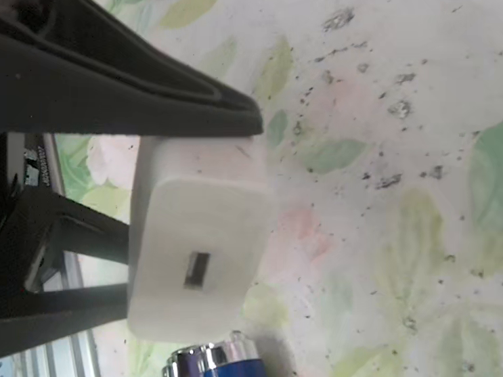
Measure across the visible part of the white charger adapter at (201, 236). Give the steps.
Actual size: about 5.4 cm
Edge pixels: (198, 342), (204, 138)
Size in pixels = sqrt((204 - 198)^2 + (342 - 138)^2) = 204 px
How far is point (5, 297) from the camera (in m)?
0.132
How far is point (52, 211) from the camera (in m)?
0.162
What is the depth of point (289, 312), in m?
0.238
